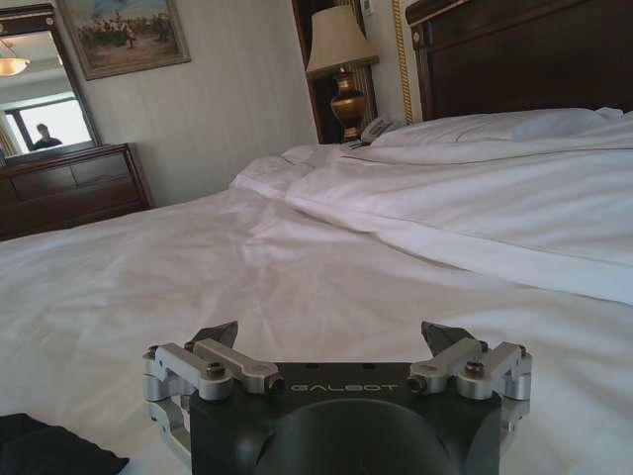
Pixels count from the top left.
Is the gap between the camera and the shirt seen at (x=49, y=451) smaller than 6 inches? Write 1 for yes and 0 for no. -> 0
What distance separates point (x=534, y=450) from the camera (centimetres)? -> 24.2 centimetres.
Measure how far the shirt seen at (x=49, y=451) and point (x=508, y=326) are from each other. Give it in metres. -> 0.403 metres.
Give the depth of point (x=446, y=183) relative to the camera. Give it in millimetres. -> 542 millimetres.
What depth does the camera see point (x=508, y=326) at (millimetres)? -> 343 millimetres.
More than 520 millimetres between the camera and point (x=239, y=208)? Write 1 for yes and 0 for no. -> 1
